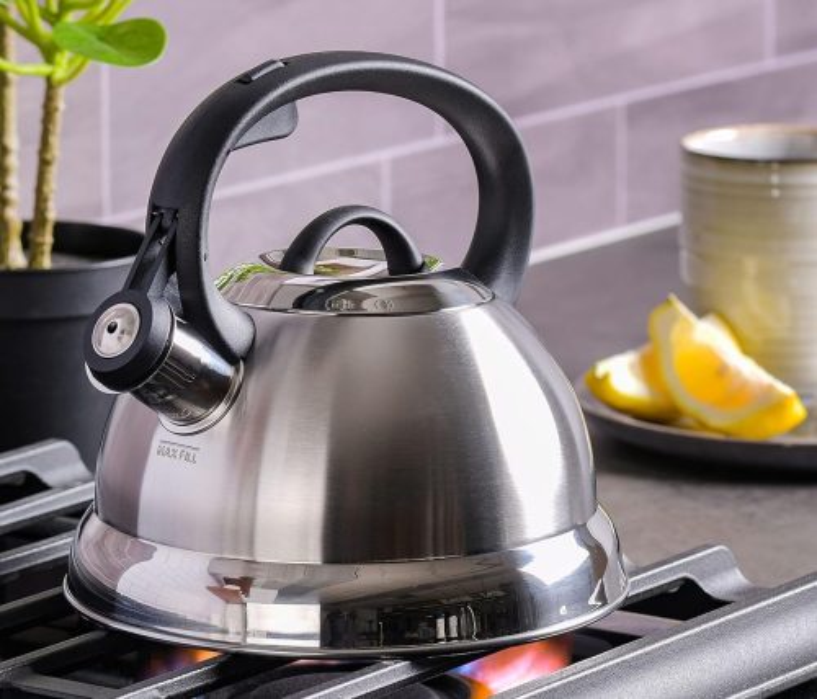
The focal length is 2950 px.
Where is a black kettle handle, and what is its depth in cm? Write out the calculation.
Pixel: (316, 79)
Edge pixels: (152, 190), (522, 147)
Size in the image = sqrt((522 - 152)^2 + (190 - 147)^2) = 372 px
Physical size ≈ 13.6 cm
Distance = focal length * physical size / size in the image = 2950 * 13.6 / 372 = 107.8 cm
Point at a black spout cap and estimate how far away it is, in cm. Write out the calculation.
Pixel: (138, 345)
Edge pixels: (103, 386), (154, 299)
Size in the image = sqrt((154 - 103)^2 + (386 - 299)^2) = 101 px
Physical size ≈ 3.5 cm
Distance = focal length * physical size / size in the image = 2950 * 3.5 / 101 = 102.2 cm
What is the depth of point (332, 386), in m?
1.070
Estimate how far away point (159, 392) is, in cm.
105.5
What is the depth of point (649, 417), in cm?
157.9
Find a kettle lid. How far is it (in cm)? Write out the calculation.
Pixel: (350, 275)
Edge pixels: (223, 275), (491, 294)
Size in the image = sqrt((491 - 223)^2 + (294 - 275)^2) = 269 px
Physical size ≈ 10.1 cm
Distance = focal length * physical size / size in the image = 2950 * 10.1 / 269 = 110.8 cm
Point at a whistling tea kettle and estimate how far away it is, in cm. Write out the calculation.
Pixel: (335, 415)
Edge pixels: (257, 67), (389, 650)
Size in the image = sqrt((389 - 257)^2 + (650 - 67)^2) = 598 px
Physical size ≈ 21.8 cm
Distance = focal length * physical size / size in the image = 2950 * 21.8 / 598 = 107.5 cm
